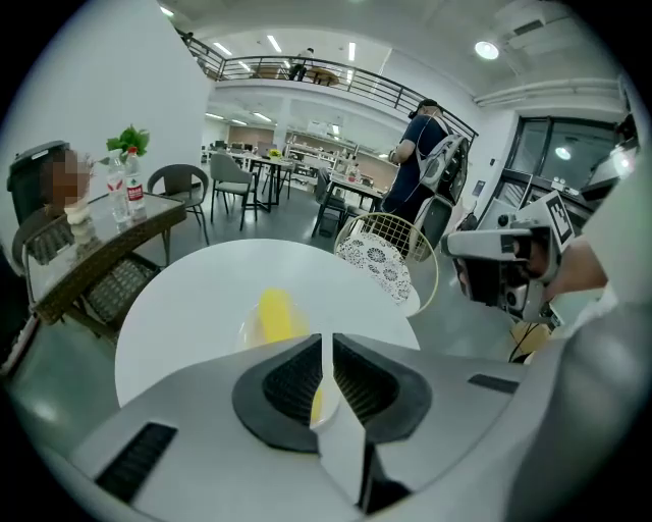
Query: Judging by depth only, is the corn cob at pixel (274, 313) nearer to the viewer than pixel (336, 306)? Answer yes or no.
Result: Yes.
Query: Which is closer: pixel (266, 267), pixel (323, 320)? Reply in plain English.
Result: Pixel (323, 320), it seems.
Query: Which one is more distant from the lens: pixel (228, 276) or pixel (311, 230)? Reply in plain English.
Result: Pixel (311, 230) is further.
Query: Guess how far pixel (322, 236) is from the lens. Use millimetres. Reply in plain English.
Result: That's 2089 millimetres.
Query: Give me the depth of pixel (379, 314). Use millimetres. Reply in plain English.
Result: About 291 millimetres.
